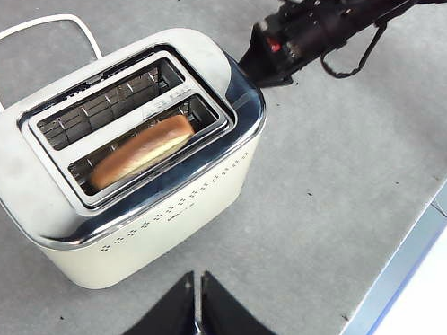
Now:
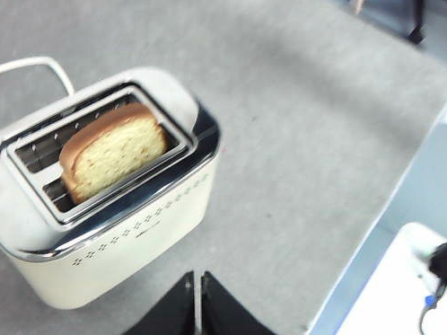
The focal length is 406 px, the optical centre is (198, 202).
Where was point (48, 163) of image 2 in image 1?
[75, 138]
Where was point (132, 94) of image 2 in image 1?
[165, 59]
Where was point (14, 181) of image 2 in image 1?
[37, 159]
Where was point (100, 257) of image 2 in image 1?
[130, 242]
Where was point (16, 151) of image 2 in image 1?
[39, 124]
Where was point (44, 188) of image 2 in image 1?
[69, 167]
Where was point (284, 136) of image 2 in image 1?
[330, 105]
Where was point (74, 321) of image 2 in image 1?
[102, 301]
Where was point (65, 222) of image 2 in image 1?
[93, 206]
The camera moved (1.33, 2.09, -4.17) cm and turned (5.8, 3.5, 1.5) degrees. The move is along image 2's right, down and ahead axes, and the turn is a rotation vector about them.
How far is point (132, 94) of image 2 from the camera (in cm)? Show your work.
Same point in image 1: (165, 59)
Lens distortion: small
Corrected for the turn = (165, 59) rotated by (-5.8, -3.5, -1.5) degrees = (138, 104)
Shift in y = 104 − 94 = 10 px
Pixels from centre = 104 − 202 = -98 px
Depth = (focal length × move down − pixels from centre × move ahead) ÷ shift = (406 × 2.09 − (-98) × (-4.17)) ÷ 10 = (848.54 − 408.66) ÷ 10 = 439.88 ÷ 10 = 44.0 cm
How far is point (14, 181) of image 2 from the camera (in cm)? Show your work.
Same point in image 1: (37, 159)
Lens distortion: small
Corrected for the turn = (37, 159) rotated by (-5.8, -3.5, -1.5) degrees = (8, 204)
Shift in y = 204 − 181 = 23 px
Pixels from centre = 204 − 202 = 2 px
Depth = (focal length × move down − pixels from centre × move ahead) ÷ shift = (406 × 2.09 − 2 × (-4.17)) ÷ 23 = (848.54 − (-8.34)) ÷ 23 = 856.88 ÷ 23 = 37.3 cm
